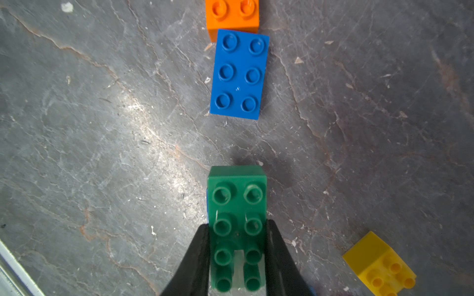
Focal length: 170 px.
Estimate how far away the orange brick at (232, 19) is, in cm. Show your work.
True size ≈ 3.2 cm
Endpoints: (206, 21), (259, 19)
Size in the image = √((259 - 206)² + (21 - 19)²) = 53 px
Distance from the camera = focal length × true size / size in the image = 170 × 3.2 / 53 = 10.3 cm
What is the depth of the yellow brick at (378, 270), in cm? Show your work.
True size ≈ 3.1 cm
Endpoints: (364, 283), (396, 254)
Size in the image = √((396 - 364)² + (283 - 254)²) = 43 px
Distance from the camera = focal length × true size / size in the image = 170 × 3.1 / 43 = 12.3 cm
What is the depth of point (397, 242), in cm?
14.1
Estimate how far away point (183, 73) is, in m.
0.122
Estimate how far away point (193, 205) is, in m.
0.135
